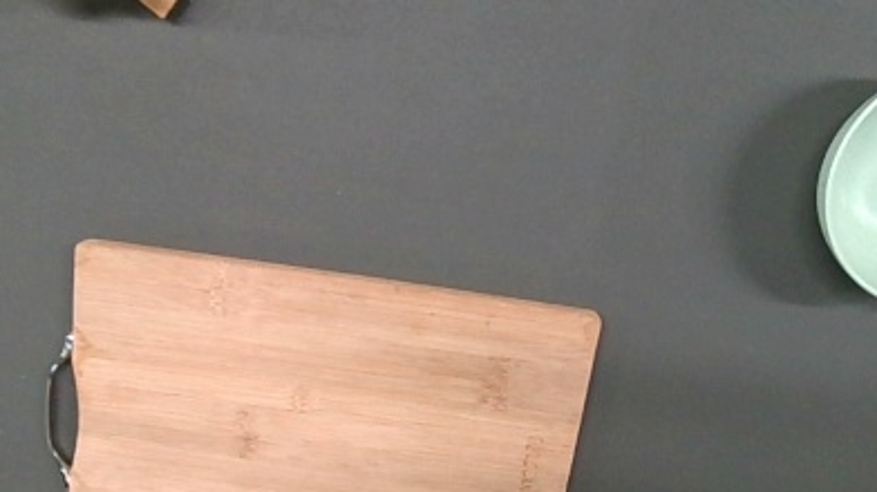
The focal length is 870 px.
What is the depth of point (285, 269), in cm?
53.8
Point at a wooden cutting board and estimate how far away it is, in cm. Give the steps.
Pixel: (309, 441)
Edge pixels: (79, 407), (566, 477)
Span in pixels = √((566 - 79)² + (477 - 407)²) = 492 px
Physical span ≈ 32.4 cm
Depth = focal length × physical span / span in pixels = 870 × 32.4 / 492 = 57.3 cm
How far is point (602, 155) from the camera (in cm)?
52.2
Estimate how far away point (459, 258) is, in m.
0.543
